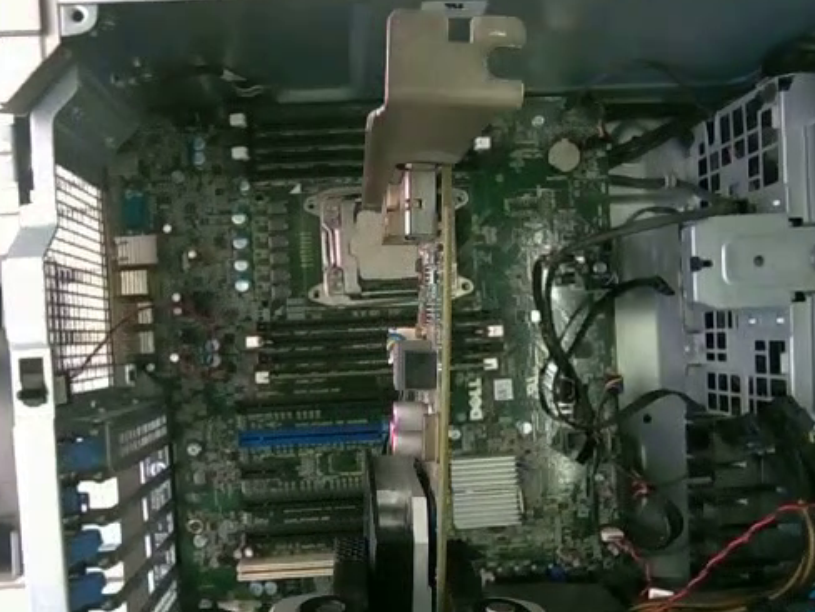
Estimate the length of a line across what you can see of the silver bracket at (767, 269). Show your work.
Actual size: about 4.8 cm
Edges: (767, 214), (767, 306)
Size in the image = 306 - 214 = 92 px
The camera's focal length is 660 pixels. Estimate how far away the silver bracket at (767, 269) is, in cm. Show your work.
Distance from the camera = focal length * actual size / size in the image = 660 * 4.8 / 92 = 34.4 cm
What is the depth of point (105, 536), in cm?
30.8
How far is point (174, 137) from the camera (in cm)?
40.6
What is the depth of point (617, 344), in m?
0.425
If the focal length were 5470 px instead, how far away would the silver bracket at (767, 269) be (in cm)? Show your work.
Distance from the camera = focal length * actual size / size in the image = 5470 * 4.8 / 92 = 285.4 cm
